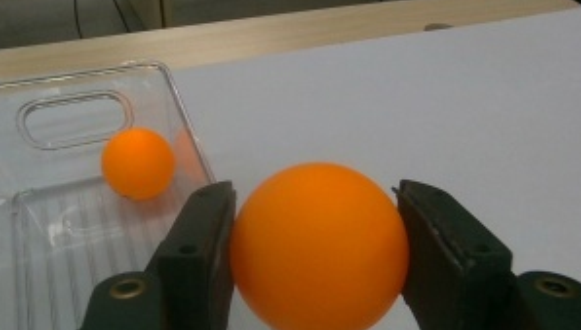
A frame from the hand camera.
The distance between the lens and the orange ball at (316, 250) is 2.9 in.
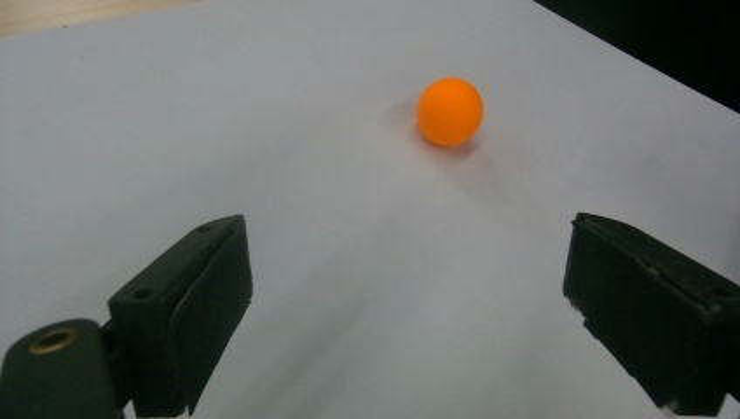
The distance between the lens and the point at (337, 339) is 6.2 in.
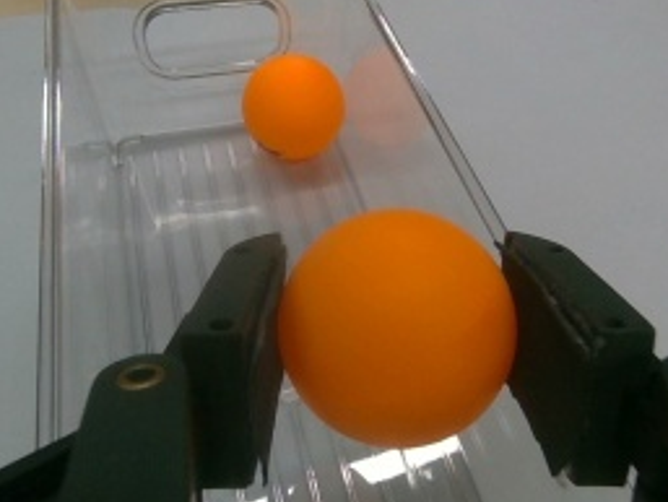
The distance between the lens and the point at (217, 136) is 9.5 in.
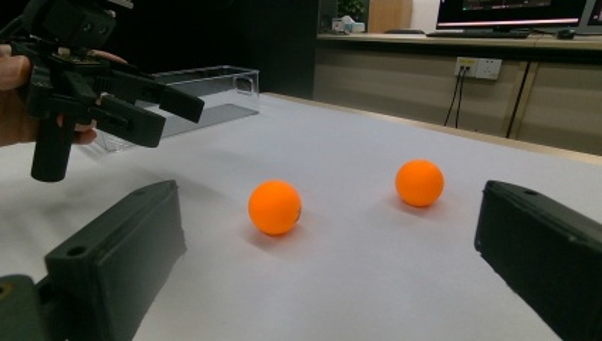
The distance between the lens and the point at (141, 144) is 7.9 in.
